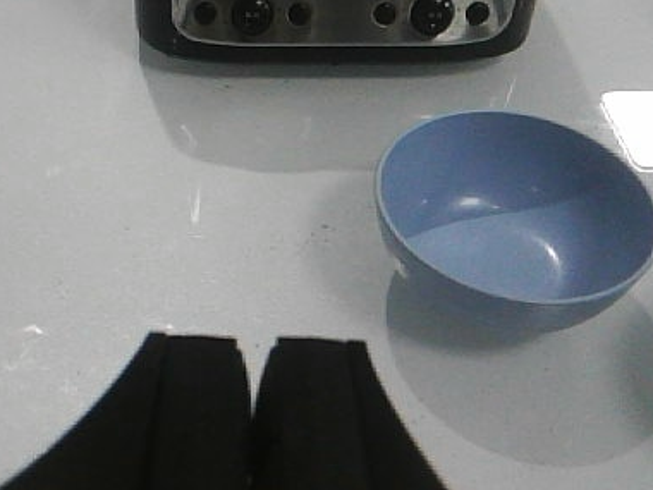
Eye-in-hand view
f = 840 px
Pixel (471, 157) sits 0.471 m from the camera.
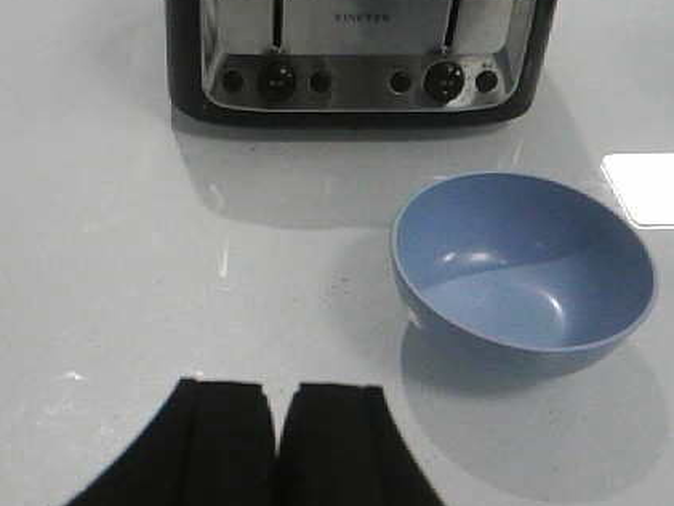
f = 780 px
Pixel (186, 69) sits 0.536 m from the camera.
